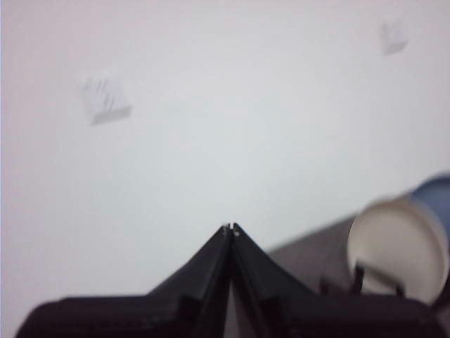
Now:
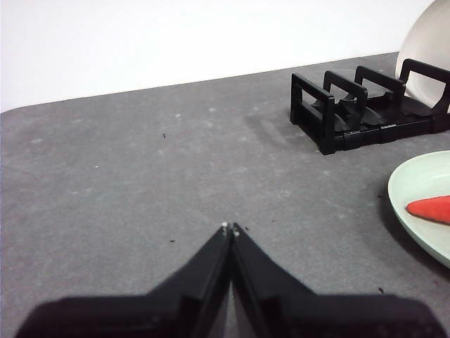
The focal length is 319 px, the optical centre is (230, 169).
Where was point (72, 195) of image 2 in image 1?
out of view
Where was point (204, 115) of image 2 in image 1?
out of view
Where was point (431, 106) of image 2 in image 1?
hidden
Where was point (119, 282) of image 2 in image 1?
out of view
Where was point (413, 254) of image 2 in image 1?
out of view
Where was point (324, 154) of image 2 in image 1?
out of view
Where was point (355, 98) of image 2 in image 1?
hidden
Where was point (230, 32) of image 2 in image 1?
[200, 239]
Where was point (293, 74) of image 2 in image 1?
hidden
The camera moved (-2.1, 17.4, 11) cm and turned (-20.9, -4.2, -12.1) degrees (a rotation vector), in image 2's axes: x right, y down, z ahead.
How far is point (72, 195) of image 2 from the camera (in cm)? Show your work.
In image 1: out of view, so can't triangulate
Depth ≈ 38.3 cm
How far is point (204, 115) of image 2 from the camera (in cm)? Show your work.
In image 1: out of view, so can't triangulate
Depth ≈ 56.9 cm
